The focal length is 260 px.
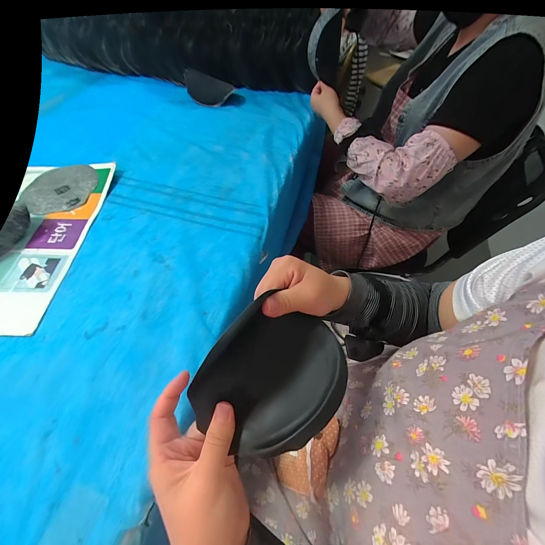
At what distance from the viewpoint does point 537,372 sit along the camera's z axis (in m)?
0.172

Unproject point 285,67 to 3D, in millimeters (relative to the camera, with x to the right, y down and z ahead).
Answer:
(34, -530, 667)

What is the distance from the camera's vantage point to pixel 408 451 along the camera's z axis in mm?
208

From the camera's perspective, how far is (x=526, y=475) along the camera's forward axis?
0.148 meters

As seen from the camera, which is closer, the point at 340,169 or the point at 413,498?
the point at 413,498

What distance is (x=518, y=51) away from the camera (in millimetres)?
417

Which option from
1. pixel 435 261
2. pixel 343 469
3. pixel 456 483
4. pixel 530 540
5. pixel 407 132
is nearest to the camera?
pixel 530 540

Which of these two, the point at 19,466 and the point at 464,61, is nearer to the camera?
the point at 19,466

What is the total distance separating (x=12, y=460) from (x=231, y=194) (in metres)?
0.504

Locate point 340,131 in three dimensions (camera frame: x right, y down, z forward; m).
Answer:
(0.151, -0.314, 0.577)

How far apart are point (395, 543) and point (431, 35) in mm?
977

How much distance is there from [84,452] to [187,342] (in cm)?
16.0

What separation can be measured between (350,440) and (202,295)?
275mm

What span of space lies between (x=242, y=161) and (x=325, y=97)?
0.237m

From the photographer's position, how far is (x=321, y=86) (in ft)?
1.946

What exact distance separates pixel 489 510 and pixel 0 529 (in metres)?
0.438

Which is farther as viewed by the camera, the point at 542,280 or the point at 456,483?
the point at 542,280

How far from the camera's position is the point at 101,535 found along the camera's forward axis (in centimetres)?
26.0

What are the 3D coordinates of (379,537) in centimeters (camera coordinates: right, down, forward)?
(7.9, 19.5, 19.0)

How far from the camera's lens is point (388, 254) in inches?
29.63

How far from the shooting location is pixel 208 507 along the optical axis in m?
0.185

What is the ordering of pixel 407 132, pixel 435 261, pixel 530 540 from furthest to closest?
pixel 435 261 > pixel 407 132 > pixel 530 540

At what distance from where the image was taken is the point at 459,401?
20.0 cm
